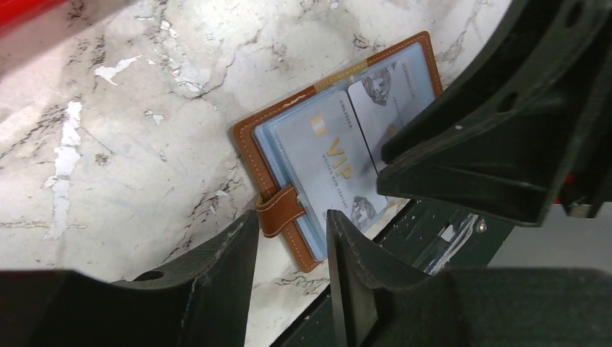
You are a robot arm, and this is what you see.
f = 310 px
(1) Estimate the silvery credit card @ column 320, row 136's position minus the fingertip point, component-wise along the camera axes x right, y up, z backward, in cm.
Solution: (1.4, 4.3, -3.6)
